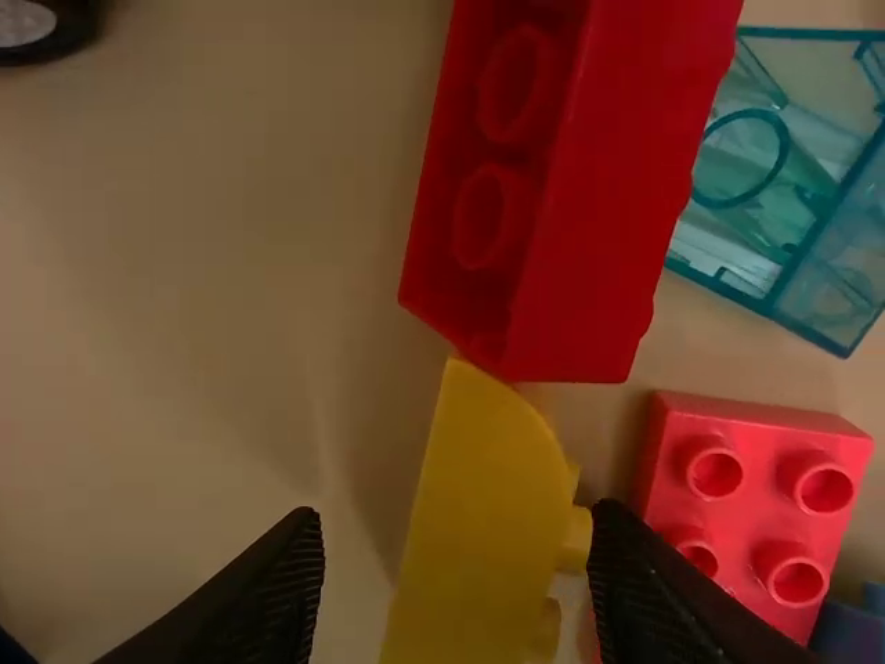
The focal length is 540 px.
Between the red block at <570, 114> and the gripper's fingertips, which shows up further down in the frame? the gripper's fingertips
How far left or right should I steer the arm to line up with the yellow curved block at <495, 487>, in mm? 5 right
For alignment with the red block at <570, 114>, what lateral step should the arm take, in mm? 11 right
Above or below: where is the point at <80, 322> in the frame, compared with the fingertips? above
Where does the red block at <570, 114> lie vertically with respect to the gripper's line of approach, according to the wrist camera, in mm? 69 up
